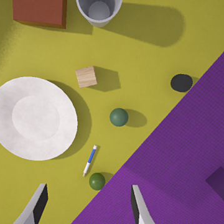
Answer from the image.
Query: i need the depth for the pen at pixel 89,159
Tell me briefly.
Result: The z-distance from the camera to the pen at pixel 89,159 is 0.385 m.
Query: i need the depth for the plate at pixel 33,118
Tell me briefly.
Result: The z-distance from the camera to the plate at pixel 33,118 is 0.348 m.
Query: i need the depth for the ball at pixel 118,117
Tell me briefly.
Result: The z-distance from the camera to the ball at pixel 118,117 is 0.327 m.
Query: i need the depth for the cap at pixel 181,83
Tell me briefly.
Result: The z-distance from the camera to the cap at pixel 181,83 is 0.338 m.
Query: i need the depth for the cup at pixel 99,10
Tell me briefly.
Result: The z-distance from the camera to the cup at pixel 99,10 is 0.301 m.
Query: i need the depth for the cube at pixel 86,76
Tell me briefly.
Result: The z-distance from the camera to the cube at pixel 86,76 is 0.303 m.
